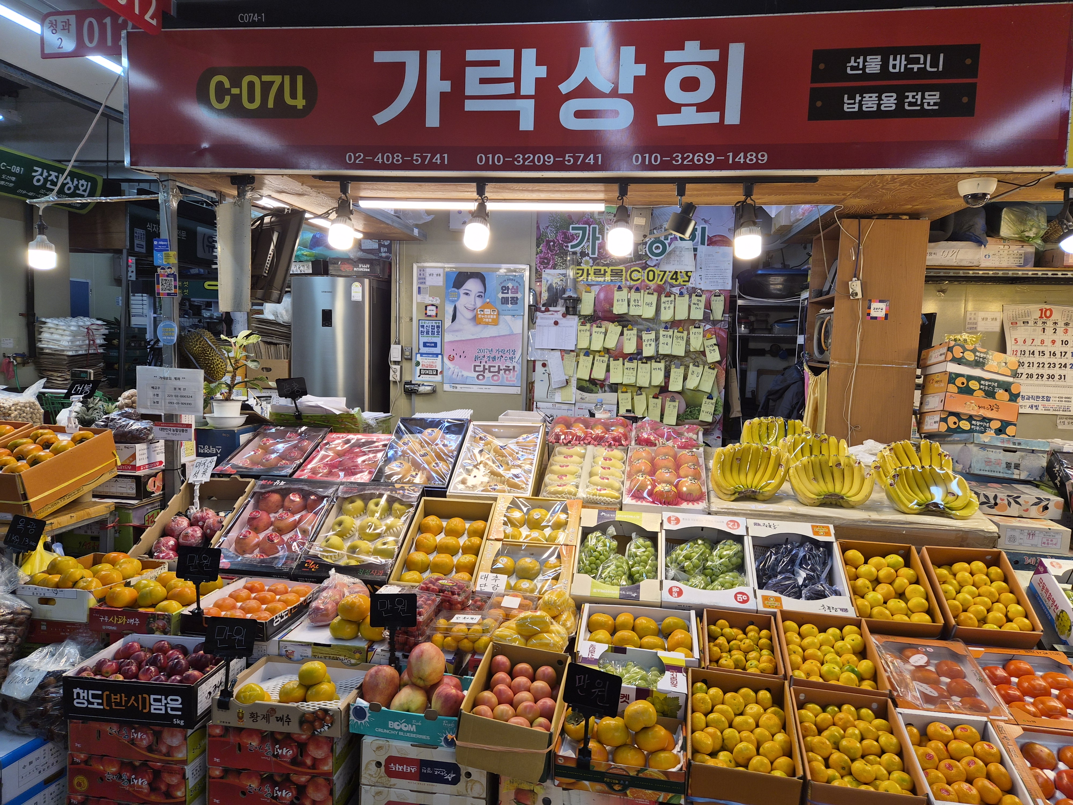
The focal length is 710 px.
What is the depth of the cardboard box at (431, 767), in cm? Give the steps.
Edges: (361, 759), (487, 775)
Actual span ≈ 35.5 cm
Span in pixels = √((487 - 361)² + (775 - 759)²) = 127 px
Depth = focal length · actual span / span in pixels = 710 · 35.5 / 127 = 198.5 cm
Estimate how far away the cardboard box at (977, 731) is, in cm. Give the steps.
Edges: (900, 711), (1029, 804)
Actual span ≈ 41.8 cm
Span in pixels = √((1029 - 900)² + (804 - 711)²) = 159 px
Depth = focal length · actual span / span in pixels = 710 · 41.8 / 159 = 186.7 cm
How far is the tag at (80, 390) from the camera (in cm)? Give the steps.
Edges: (64, 397), (100, 381)
Actual span ≈ 15.2 cm
Span in pixels = √((100 - 64)² + (397 - 381)²) = 39 px
Depth = focal length · actual span / span in pixels = 710 · 15.2 / 39 = 276.7 cm
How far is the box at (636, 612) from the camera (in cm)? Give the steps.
Edges: (577, 630), (698, 640)
Actual span ≈ 36.9 cm
Span in pixels = √((698 - 577)² + (640 - 630)²) = 121 px
Depth = focal length · actual span / span in pixels = 710 · 36.9 / 121 = 216.5 cm
